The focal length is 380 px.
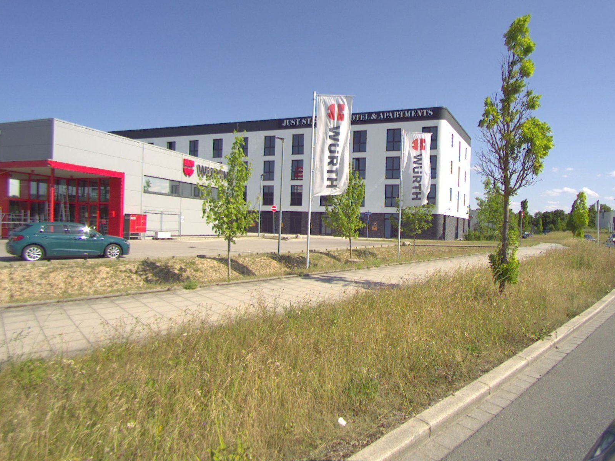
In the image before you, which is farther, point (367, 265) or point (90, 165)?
point (90, 165)

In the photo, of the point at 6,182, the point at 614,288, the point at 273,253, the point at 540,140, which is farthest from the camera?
the point at 6,182

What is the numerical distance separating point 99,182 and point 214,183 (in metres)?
21.0

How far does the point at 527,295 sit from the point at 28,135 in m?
26.4

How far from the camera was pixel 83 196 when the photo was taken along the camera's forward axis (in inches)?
1126

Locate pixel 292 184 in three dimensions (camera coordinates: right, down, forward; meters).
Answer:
(-1.90, -5.65, 48.99)

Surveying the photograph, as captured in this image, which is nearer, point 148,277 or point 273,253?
point 148,277

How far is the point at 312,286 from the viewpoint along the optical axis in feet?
27.0

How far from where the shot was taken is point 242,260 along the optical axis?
1786cm

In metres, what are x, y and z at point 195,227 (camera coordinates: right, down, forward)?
(-9.57, -0.26, 33.16)

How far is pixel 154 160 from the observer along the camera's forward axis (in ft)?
94.2

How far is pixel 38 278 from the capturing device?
41.0ft

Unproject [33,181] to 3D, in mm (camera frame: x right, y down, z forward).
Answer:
(-21085, -3618, 30379)

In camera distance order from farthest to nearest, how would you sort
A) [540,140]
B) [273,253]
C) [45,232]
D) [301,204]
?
[301,204] > [273,253] > [45,232] > [540,140]

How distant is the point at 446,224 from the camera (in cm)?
4324

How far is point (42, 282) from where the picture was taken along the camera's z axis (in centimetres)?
1240

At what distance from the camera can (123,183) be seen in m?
26.3

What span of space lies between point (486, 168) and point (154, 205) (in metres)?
26.1

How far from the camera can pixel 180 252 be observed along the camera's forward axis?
19.3m

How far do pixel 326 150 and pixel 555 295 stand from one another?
10.5 metres

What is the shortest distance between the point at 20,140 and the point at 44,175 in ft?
11.2

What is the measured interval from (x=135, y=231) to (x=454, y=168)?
3610 cm

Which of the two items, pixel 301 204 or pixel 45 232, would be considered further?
pixel 301 204
